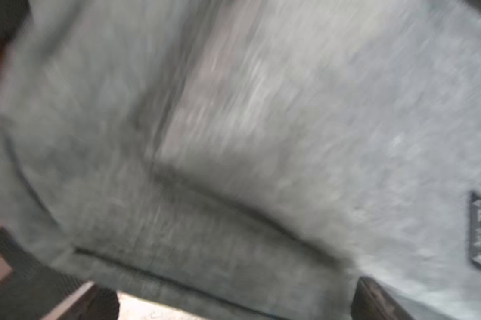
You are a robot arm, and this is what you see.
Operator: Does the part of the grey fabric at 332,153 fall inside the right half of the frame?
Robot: yes
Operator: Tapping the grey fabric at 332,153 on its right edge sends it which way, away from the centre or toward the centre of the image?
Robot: toward the centre
